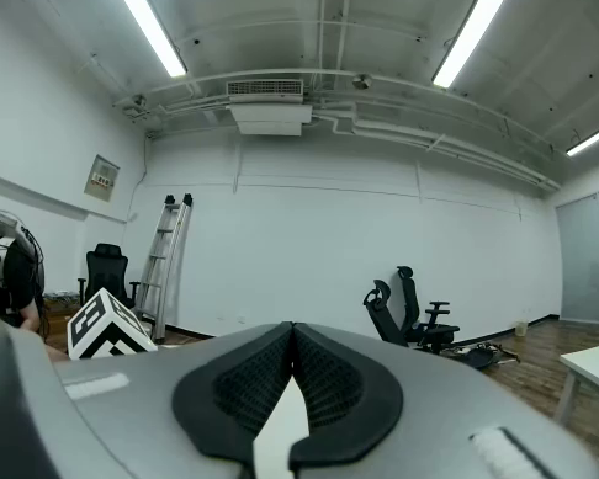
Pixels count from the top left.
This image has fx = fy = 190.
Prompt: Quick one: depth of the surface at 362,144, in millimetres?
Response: Its depth is about 3697 millimetres.

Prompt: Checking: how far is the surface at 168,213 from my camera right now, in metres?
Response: About 3.414 metres.

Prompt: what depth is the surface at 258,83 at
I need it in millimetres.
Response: 2379 millimetres from the camera.

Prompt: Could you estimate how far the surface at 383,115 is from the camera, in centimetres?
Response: Approximately 336.6 centimetres.

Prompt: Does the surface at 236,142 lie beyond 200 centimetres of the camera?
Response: yep

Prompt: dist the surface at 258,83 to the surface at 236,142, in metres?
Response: Estimated: 1.614 metres.

